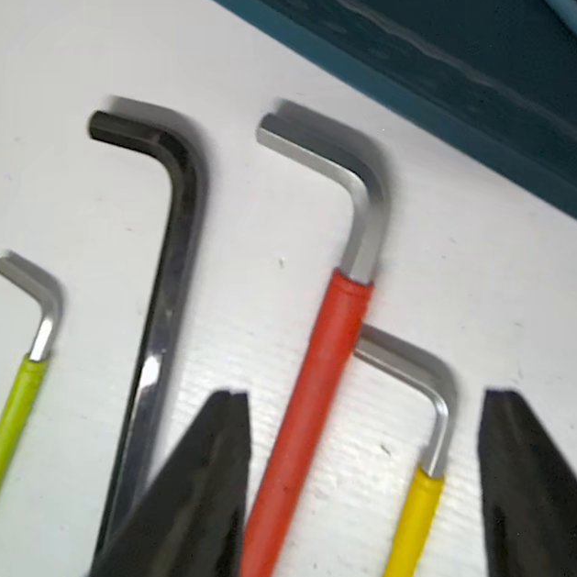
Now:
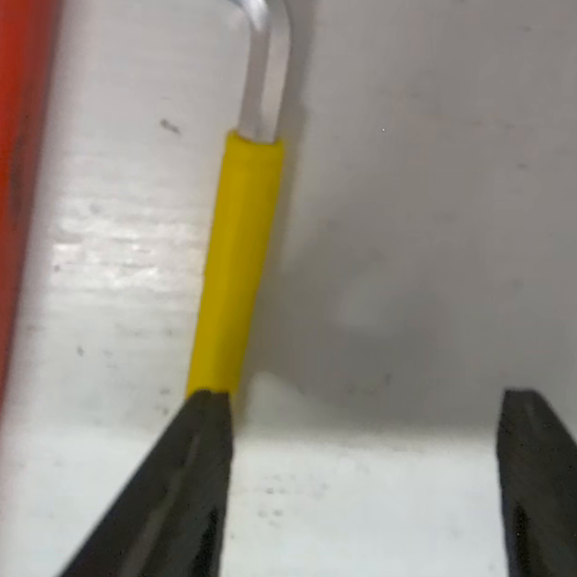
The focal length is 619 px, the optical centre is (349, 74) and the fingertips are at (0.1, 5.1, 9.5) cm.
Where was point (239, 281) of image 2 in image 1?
[409, 555]
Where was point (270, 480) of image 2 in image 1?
out of view
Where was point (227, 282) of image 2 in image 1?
[404, 551]
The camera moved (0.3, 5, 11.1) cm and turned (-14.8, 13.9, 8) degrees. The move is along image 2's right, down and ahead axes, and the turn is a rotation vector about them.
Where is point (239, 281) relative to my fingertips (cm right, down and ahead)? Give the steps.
Match in image 1: (409, 555)
Lens distortion: small, but non-square pixels can throw off triangulation
Depth by eye ≈ 10.1 cm
Right of the camera ≈ -1.8 cm
Down from the camera ≈ 3.2 cm
Offset = (right, down, depth) - fingertips = (-1.8, 3.2, 10.1) - (0.1, 5.1, 9.5) = (-1.9, -1.9, 0.6) cm
If I closed now, would that point be between the fingertips? maybe
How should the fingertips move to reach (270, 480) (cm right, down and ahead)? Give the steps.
Match in image 1: out of view, so can't triangulate
Depth by eye ≈ 11.5 cm
Right of the camera ≈ -1.5 cm
Down from the camera ≈ 7.1 cm
Offset = (right, down, depth) - fingertips = (-1.5, 7.1, 11.5) - (0.1, 5.1, 9.5) = (-1.6, 2.0, 2.0) cm
If I closed now, would that point be between the fingertips? no
